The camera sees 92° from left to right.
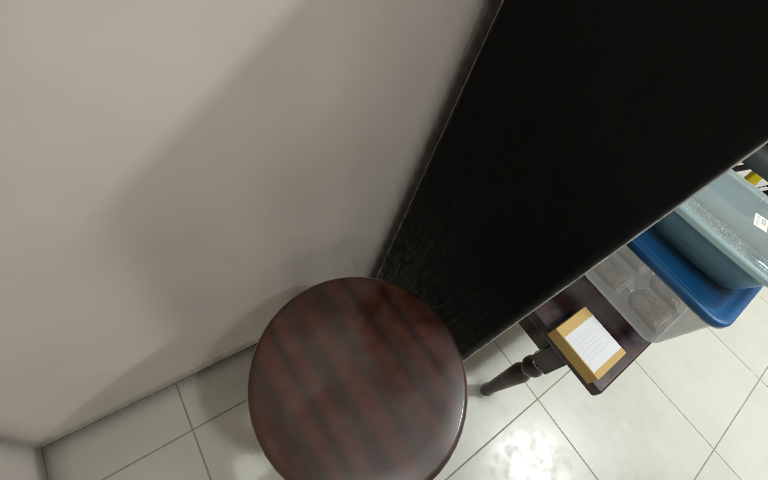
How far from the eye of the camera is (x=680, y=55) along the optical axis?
32.8 cm

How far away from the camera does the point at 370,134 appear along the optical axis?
55.3 cm

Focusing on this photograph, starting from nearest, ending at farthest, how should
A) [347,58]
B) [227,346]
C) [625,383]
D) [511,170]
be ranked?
[347,58], [511,170], [227,346], [625,383]

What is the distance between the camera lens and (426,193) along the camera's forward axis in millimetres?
696

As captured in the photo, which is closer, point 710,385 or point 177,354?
point 177,354

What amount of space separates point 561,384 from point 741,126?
0.989 metres

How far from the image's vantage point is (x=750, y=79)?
0.977ft

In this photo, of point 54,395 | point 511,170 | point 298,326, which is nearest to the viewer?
point 511,170

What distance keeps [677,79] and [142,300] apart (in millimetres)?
709

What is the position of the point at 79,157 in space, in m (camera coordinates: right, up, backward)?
(-0.279, 0.076, -0.342)

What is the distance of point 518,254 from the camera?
0.563 metres

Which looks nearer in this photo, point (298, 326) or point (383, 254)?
point (298, 326)

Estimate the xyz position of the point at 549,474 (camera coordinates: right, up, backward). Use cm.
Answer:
(42.9, -60.7, -96.6)

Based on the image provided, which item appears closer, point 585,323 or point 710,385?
point 585,323

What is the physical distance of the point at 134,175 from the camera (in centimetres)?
38.8

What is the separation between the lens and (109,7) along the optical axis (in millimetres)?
269

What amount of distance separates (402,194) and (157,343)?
1.788 feet

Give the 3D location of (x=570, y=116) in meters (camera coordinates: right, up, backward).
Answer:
(0.213, 0.141, -0.426)

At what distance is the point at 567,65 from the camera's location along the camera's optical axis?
16.12 inches

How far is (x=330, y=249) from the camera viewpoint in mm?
783

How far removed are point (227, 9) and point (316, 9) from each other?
8.4cm

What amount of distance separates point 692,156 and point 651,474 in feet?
3.584

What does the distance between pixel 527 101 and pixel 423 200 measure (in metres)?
0.286
